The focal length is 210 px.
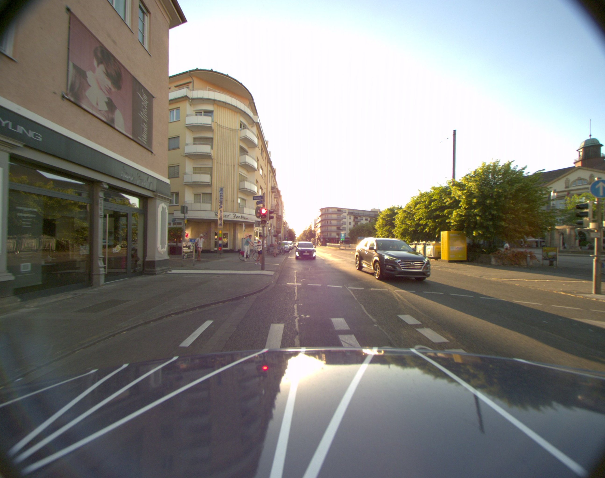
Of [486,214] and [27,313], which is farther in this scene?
[486,214]

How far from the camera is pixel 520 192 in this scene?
13.8m

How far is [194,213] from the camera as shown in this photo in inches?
837

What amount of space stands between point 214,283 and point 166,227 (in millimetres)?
3583

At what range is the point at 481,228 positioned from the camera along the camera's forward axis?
600 inches

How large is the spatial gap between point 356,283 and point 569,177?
9661cm

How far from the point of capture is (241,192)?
26023 millimetres

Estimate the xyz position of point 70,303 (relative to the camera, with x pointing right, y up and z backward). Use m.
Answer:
(-5.49, -1.47, -5.01)

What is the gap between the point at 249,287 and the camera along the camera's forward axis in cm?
733

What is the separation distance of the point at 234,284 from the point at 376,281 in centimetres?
546

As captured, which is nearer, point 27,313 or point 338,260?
point 27,313

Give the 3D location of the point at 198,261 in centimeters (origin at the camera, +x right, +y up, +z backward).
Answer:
(-708, -132, -1425)

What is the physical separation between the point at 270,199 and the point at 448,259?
3519 centimetres

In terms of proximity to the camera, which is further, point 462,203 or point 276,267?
point 462,203

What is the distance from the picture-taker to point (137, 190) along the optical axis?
7379 mm

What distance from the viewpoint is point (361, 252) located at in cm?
1016

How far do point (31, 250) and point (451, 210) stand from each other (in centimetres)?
2176

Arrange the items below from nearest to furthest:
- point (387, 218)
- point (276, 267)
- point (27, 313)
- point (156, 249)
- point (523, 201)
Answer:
point (27, 313), point (156, 249), point (276, 267), point (523, 201), point (387, 218)

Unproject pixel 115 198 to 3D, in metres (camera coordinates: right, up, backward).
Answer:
(-6.37, 1.46, -7.19)

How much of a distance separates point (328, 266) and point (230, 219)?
13342mm

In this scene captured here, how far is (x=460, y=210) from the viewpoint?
53.3ft

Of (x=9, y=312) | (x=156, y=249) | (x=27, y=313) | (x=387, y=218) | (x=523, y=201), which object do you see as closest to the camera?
(x=9, y=312)

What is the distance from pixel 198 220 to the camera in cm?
2308
